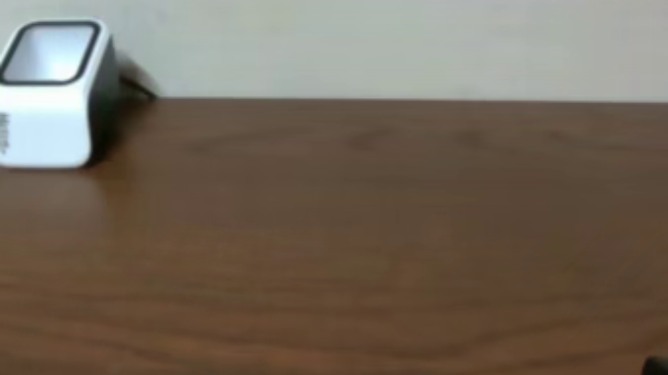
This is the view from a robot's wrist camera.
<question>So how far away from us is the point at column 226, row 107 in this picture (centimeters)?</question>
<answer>60.0 centimeters</answer>
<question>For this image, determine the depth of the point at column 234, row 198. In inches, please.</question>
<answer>18.3 inches</answer>
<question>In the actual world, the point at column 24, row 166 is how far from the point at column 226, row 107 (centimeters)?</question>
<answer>18.8 centimeters</answer>
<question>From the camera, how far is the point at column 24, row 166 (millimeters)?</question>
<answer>498 millimeters</answer>
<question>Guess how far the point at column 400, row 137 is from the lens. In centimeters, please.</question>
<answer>54.9 centimeters</answer>
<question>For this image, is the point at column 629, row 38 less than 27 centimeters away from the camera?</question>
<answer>Nope</answer>
